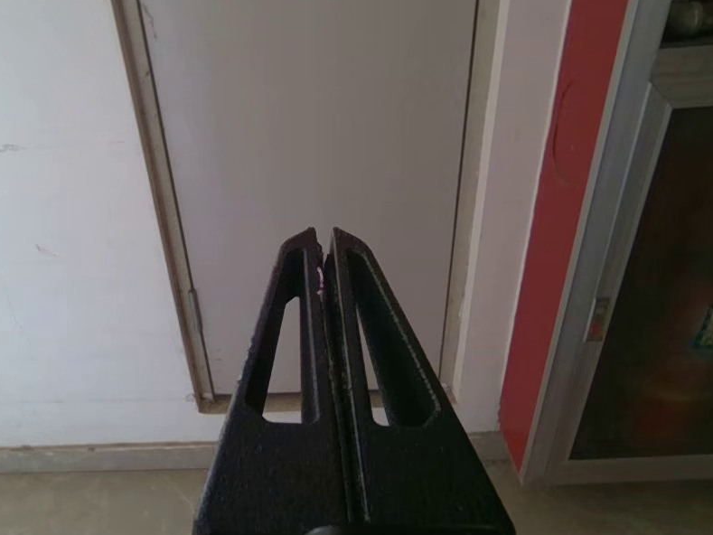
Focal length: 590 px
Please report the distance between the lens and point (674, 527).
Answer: Around 1295 millimetres.
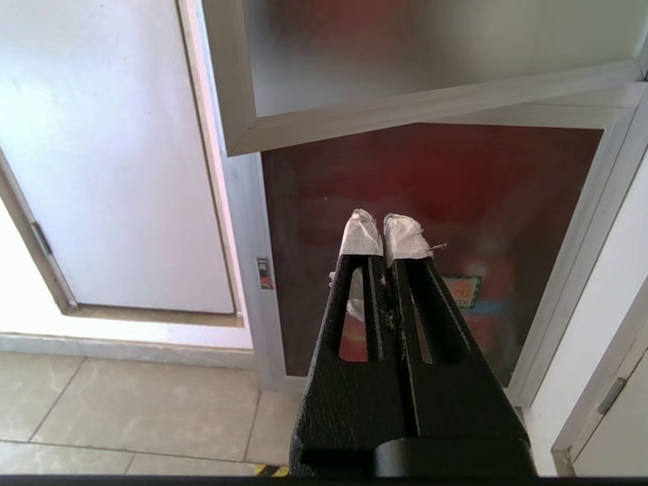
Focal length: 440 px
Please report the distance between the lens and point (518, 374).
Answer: Around 989 millimetres.
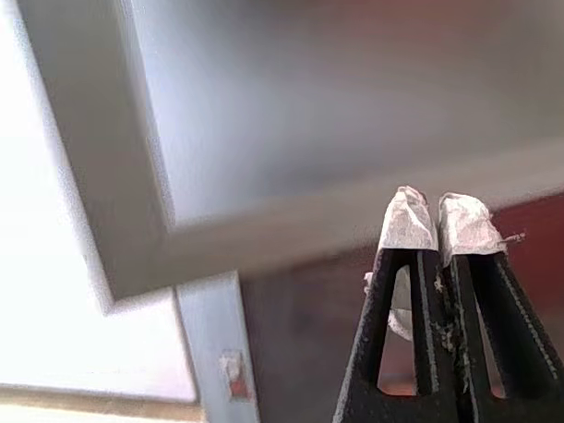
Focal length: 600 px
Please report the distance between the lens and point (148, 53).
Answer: Around 232 millimetres.
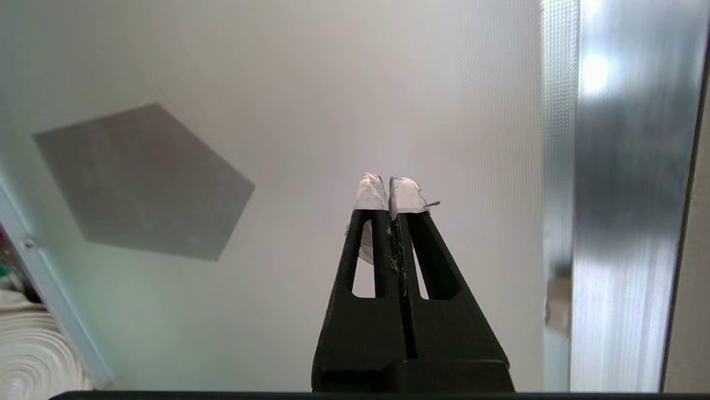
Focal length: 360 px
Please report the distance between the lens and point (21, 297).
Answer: Around 447 millimetres.
